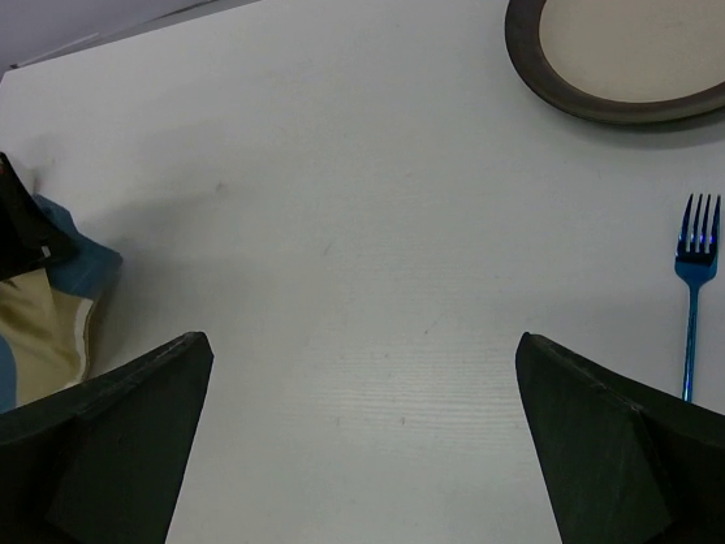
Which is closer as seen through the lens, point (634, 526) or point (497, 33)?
point (634, 526)

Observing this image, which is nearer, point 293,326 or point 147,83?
point 293,326

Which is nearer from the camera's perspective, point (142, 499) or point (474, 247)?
point (142, 499)

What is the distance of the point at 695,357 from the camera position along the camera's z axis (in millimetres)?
317

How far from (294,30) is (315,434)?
43.3 centimetres

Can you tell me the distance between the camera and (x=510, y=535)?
0.321 meters

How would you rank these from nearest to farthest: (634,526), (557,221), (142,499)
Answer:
(634,526), (142,499), (557,221)

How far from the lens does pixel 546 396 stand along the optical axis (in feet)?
0.405

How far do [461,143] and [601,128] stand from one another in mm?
109

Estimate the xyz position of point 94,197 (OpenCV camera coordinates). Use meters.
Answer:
(-0.315, -0.088, 0.596)

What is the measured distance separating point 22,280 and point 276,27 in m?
0.379

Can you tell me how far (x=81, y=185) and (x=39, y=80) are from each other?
10.36 inches

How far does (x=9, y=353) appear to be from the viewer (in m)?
0.434

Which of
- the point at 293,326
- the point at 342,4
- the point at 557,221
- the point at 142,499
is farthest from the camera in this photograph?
the point at 342,4

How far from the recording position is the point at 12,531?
68 millimetres

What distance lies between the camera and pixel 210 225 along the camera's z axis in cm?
50.3

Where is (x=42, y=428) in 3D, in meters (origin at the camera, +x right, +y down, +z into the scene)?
(-0.050, 0.024, 0.078)

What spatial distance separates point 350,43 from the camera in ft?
1.733

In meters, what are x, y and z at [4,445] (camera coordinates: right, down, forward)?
(-0.048, 0.023, 0.068)

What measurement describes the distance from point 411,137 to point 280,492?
314mm

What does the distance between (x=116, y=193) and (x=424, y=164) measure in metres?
0.363

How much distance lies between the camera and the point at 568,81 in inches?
16.44

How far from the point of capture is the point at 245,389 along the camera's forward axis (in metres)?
0.427
